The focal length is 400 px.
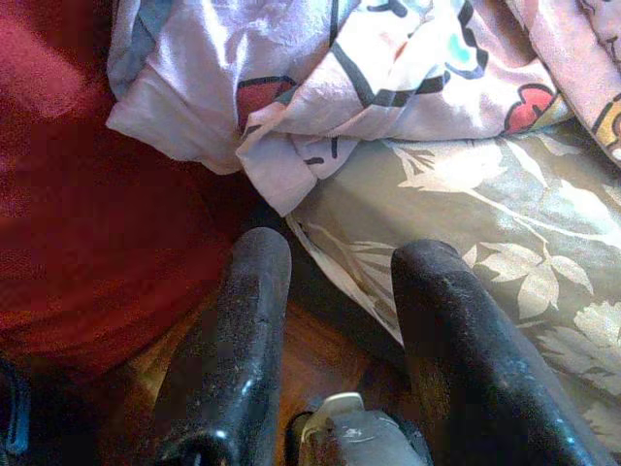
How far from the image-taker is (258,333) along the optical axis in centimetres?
6.2

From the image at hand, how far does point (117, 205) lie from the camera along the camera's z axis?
0.37 meters

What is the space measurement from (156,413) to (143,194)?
14.47 inches

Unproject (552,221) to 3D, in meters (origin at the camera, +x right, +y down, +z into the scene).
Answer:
(0.189, -0.009, 0.307)

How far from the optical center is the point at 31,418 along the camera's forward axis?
434 mm

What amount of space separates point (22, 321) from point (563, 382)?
535 mm

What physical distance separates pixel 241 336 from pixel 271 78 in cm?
24.4

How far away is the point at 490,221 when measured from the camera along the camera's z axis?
0.31 m

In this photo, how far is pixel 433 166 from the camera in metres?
0.31

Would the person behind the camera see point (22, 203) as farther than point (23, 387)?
No

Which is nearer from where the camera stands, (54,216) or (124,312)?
(54,216)

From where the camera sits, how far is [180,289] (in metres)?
0.58

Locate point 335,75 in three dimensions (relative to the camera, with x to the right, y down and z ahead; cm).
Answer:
(1.4, -9.5, 23.6)

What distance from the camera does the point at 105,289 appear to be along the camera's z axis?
17.86 inches

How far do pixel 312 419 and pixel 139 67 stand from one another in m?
0.31

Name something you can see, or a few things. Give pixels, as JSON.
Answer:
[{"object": "blanket", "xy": [292, 87]}]

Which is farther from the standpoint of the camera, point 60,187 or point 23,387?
point 23,387

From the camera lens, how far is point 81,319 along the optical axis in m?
0.46
